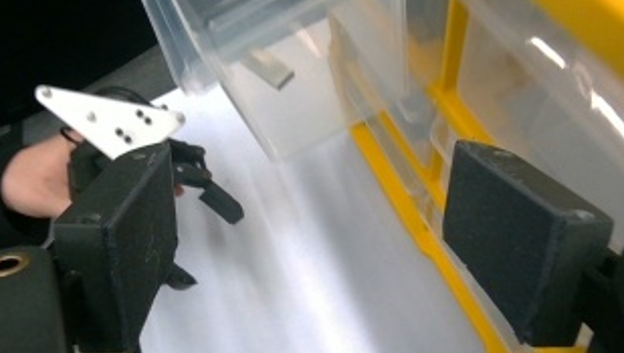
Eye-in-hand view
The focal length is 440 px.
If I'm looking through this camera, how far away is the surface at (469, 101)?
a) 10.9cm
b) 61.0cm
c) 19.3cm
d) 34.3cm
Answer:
c) 19.3cm
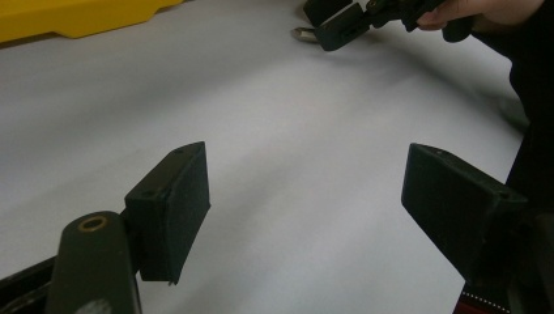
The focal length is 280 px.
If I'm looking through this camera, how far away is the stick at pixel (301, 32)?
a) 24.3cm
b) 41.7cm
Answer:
a) 24.3cm
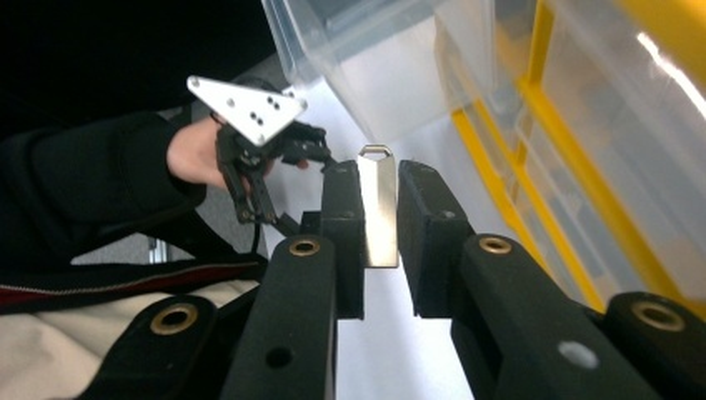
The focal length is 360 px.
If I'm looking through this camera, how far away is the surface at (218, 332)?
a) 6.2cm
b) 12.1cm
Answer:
a) 6.2cm
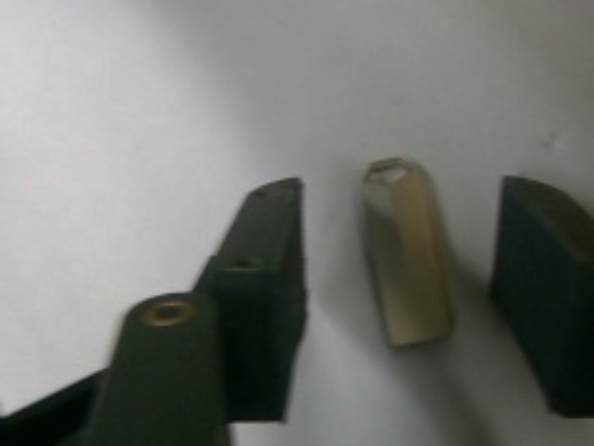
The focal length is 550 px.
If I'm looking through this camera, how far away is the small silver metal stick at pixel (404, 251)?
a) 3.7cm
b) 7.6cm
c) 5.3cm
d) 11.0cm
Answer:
d) 11.0cm
